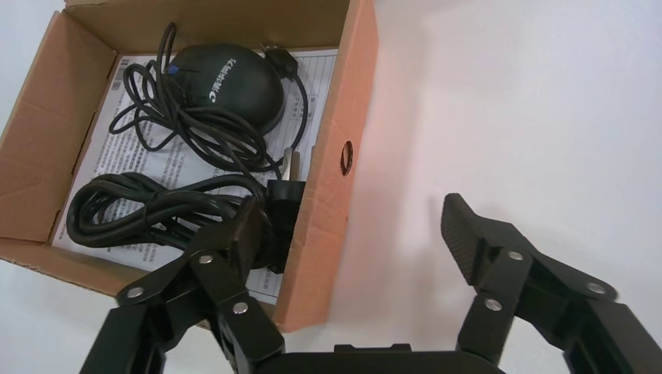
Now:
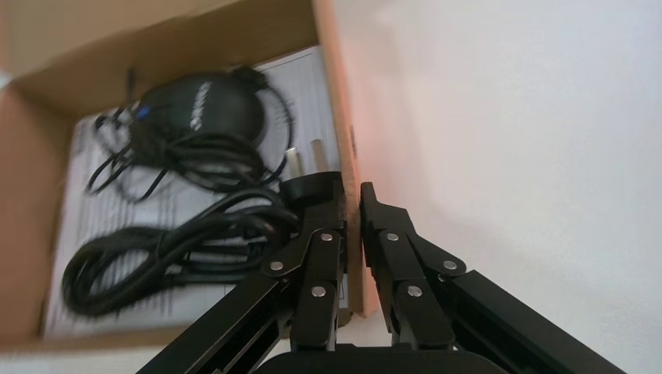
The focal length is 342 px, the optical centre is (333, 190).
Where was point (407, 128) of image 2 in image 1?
[402, 154]
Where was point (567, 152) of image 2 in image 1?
[556, 177]
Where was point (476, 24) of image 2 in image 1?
[467, 53]
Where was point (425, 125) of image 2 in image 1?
[419, 150]
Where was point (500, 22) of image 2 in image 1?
[489, 52]
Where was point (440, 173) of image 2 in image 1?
[434, 198]
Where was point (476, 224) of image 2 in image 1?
hidden
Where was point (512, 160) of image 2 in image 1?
[504, 185]
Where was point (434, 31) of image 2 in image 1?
[426, 60]
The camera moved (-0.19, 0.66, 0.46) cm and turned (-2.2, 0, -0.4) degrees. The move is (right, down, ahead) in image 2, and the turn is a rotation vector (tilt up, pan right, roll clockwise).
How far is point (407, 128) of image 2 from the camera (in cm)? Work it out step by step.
Same point in image 1: (402, 154)
Lens distortion: small
Corrected for the turn = (402, 154) rotated by (2.2, 0, 0.4) degrees = (403, 141)
Parallax in y = 141 - 128 = 13 px
Pixels from centre = 141 - 190 = -49 px
Depth = (focal length × move down - pixels from centre × move ahead) / parallax = (342 × 0.66 - (-49) × 0.46) / 13 = (225.72 - (-22.54)) / 13 = 248.26 / 13 = 19.1 cm
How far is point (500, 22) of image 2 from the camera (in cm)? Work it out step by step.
Same point in image 1: (489, 52)
Lens distortion: small
Corrected for the turn = (489, 52) rotated by (2.2, 0, 0.4) degrees = (493, 38)
Parallax in y = 38 - 22 = 16 px
Pixels from centre = 38 - 190 = -152 px
Depth = (focal length × move down - pixels from centre × move ahead) / parallax = (342 × 0.66 - (-152) × 0.46) / 16 = (225.72 - (-69.92)) / 16 = 295.64 / 16 = 18.5 cm
